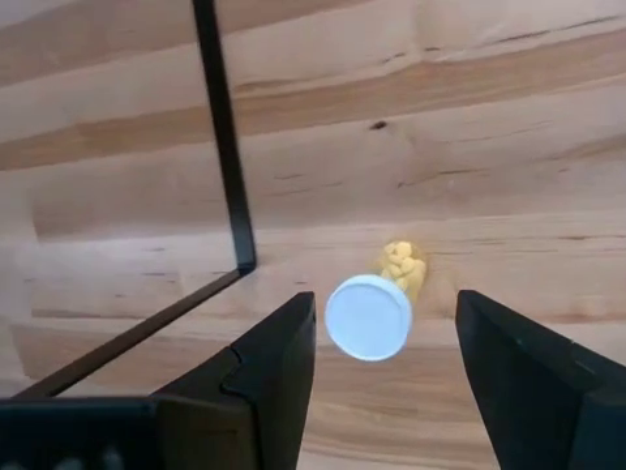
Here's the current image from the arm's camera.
**Question:** Give me the depth of the spot at pixel 488,25. Round it. Don't use digits.
**Answer:** Fifteen centimetres

**Question:** Camera-to-spot at pixel 224,315 range? Round it. Don't use digits.
**Answer:** Twenty-three centimetres

**Question:** Looking at this photo, what's the depth of the upright yellow bottle at 371,313? Round it. Don't use digits.
**Answer:** Thirteen centimetres

**Question:** Estimate the distance from the camera to the spot at pixel 386,101. Round it. Don't use digits.
**Answer:** Seventeen centimetres

**Question:** Please report the distance between the lens and the spot at pixel 17,233. Round it. Don't use digits.
**Answer:** Twenty-seven centimetres

**Question:** From the camera's point of view, is the spot at pixel 194,208 more than 40 centimetres away? True or false?
**Answer:** False

